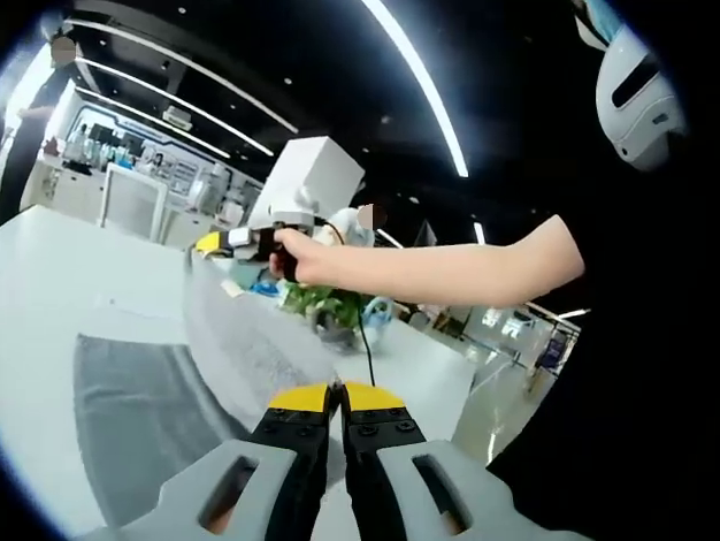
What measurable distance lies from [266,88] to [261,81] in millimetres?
153

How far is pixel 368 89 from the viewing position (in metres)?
2.108

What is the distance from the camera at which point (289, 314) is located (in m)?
0.865

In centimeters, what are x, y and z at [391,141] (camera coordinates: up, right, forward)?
(173.4, 44.5, 293.7)

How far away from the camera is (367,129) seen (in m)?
2.874

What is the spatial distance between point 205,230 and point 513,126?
3359 millimetres

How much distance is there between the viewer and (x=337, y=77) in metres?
2.054

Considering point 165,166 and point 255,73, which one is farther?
point 165,166

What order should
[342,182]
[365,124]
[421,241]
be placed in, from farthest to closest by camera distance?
[342,182]
[365,124]
[421,241]

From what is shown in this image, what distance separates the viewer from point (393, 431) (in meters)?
0.069

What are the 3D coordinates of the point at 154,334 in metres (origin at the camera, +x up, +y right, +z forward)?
(-0.120, -0.384, 0.326)

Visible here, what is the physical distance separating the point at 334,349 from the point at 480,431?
2.496 metres

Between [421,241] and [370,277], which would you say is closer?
[370,277]

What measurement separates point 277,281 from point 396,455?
989mm

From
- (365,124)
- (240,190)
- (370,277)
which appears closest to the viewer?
(370,277)

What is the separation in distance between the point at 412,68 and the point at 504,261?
186.2cm

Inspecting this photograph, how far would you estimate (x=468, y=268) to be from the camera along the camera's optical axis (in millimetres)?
269

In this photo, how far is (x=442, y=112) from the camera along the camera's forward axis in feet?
5.631

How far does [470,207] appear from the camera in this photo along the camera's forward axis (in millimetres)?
3581

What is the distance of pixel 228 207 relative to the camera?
3.159m

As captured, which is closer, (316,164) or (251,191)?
(316,164)

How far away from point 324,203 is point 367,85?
196.2 centimetres

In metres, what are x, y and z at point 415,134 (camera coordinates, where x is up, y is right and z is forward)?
(1.651, 0.699, 2.584)
